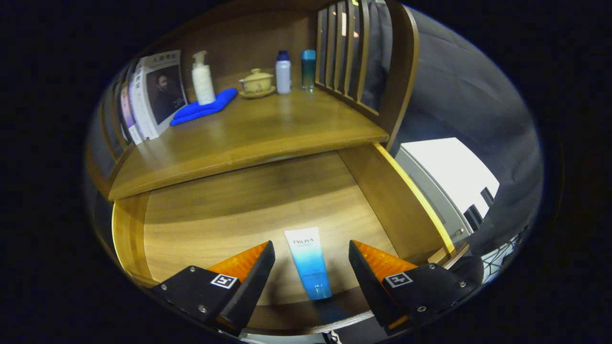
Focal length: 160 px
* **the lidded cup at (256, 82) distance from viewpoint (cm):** 26.3
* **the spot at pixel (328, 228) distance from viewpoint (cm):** 22.6
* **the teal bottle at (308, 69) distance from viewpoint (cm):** 29.8
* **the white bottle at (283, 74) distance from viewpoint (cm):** 27.0
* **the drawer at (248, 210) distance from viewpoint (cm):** 24.4
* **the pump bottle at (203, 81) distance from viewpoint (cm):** 22.1
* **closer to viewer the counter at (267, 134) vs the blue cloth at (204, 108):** counter
